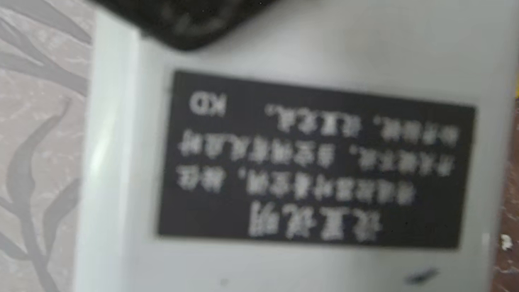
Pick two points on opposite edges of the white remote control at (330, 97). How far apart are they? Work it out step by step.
Real span ≈ 5.0 cm
Edges: (92, 65), (511, 122)
Apparent span = √((511 − 92)² + (122 − 65)²) = 423 px
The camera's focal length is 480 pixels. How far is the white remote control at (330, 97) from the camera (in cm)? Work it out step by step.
Distance from the camera = focal length × real span ÷ apparent span = 480 × 5.0 ÷ 423 = 5.7 cm
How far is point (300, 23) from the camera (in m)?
0.06
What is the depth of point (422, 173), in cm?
5.8
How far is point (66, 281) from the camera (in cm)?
52.7
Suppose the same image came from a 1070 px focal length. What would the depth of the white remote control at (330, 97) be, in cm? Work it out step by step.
Distance from the camera = focal length × real span ÷ apparent span = 1070 × 5.0 ÷ 423 = 12.6 cm
